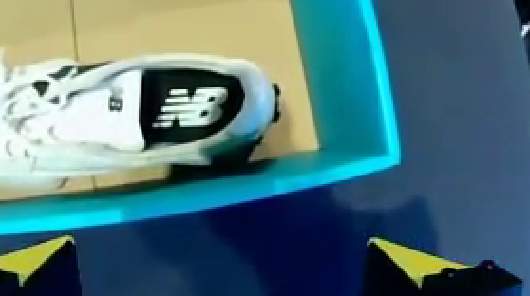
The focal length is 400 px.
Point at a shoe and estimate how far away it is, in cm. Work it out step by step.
Pixel: (40, 126)
Edges: (105, 64), (107, 172)
Apparent size = sqrt((107 - 105)^2 + (172 - 64)^2) = 108 px
True size ≈ 7.4 cm
Distance = focal length * true size / apparent size = 400 * 7.4 / 108 = 27.4 cm
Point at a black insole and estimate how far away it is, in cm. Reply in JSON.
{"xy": [189, 103], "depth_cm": 31.6}
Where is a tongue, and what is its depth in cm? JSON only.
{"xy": [101, 116], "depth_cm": 25.1}
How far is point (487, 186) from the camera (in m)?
0.386
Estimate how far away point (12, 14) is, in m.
0.353
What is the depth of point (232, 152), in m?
0.289
